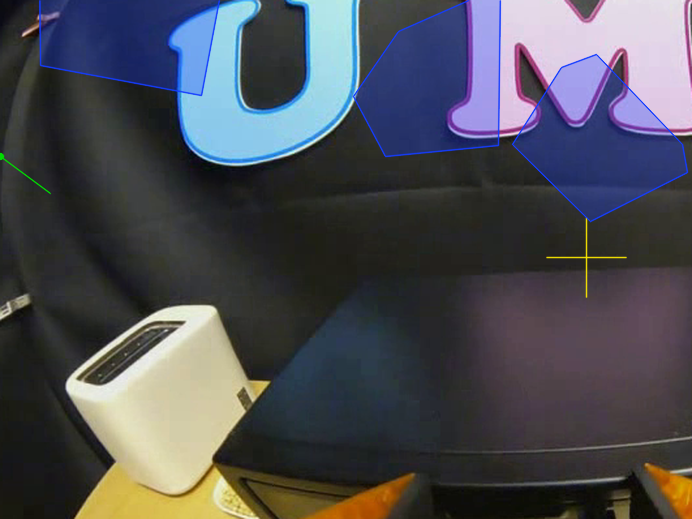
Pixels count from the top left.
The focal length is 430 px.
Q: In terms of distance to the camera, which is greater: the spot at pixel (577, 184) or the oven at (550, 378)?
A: The spot at pixel (577, 184)
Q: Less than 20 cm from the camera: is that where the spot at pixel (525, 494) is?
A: Yes
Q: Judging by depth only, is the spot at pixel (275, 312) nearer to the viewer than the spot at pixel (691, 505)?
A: No
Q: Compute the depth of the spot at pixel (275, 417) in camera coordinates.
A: About 19.0 cm
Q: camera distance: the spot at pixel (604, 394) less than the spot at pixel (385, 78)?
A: Yes
